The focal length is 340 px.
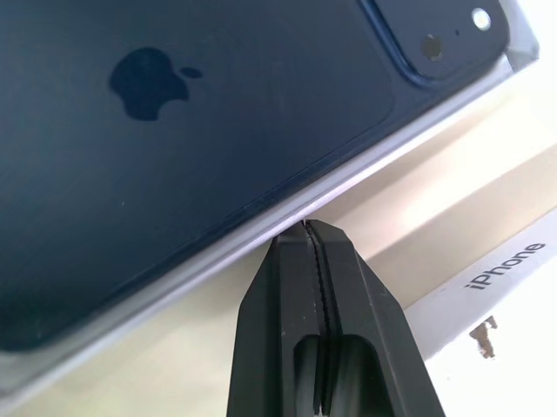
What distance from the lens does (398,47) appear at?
3.54 inches

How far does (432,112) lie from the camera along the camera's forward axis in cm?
9.5

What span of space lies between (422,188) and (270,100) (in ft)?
0.220

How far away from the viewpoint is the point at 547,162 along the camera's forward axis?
126 mm

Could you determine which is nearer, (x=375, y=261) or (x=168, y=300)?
(x=168, y=300)

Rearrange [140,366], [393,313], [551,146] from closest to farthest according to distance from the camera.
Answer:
[393,313] → [140,366] → [551,146]

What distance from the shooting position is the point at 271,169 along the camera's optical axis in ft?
0.270

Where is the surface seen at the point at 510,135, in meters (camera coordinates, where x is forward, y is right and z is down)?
(0.125, 0.087, -0.027)

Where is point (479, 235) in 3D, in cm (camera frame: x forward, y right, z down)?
(12.2, 7.4, 1.0)

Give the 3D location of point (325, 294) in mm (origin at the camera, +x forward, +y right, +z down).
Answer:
(67, 10, 17)

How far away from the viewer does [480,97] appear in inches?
4.12

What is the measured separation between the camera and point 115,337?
7.8 cm

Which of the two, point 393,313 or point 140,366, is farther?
point 140,366

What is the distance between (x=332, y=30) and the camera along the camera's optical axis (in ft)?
0.280

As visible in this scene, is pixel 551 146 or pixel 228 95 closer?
pixel 228 95

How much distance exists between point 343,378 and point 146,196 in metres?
0.055

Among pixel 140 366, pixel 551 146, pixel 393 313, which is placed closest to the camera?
pixel 393 313

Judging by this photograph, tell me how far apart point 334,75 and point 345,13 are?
1.6cm

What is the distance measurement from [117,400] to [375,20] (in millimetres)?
124

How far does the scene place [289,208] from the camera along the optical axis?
83mm

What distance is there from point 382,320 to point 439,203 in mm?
74

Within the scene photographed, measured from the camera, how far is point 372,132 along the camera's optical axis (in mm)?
89

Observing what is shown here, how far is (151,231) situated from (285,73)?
0.049 metres
